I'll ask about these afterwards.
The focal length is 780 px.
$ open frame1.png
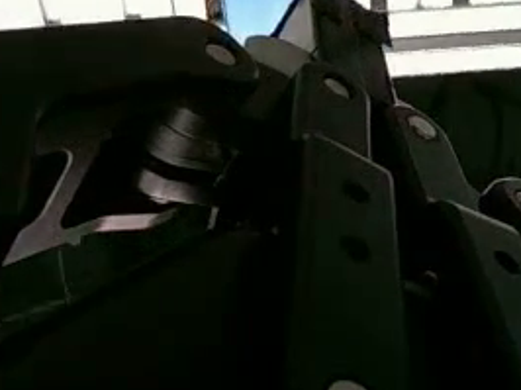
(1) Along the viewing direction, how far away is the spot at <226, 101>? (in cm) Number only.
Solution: 11.0
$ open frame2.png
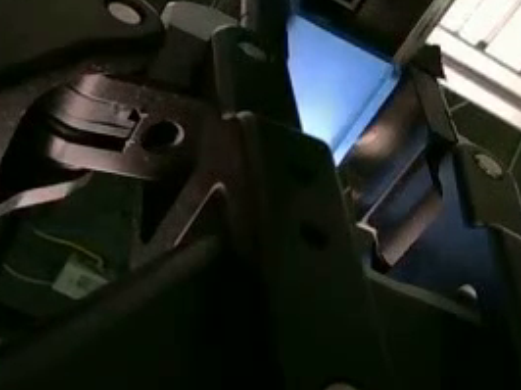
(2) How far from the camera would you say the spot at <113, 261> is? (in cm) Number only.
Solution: 168.5
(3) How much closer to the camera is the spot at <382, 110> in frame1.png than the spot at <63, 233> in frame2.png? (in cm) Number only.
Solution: 150.8
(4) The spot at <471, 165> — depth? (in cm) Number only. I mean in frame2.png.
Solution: 11.8
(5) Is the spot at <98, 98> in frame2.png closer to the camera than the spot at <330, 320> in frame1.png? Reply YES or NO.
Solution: NO
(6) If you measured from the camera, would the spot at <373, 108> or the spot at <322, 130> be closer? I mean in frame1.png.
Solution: spot at <322, 130>
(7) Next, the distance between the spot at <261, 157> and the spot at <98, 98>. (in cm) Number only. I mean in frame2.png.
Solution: 2.6
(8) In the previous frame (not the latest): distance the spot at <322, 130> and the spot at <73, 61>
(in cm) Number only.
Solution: 3.6
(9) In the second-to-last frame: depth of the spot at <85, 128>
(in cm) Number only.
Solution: 9.6
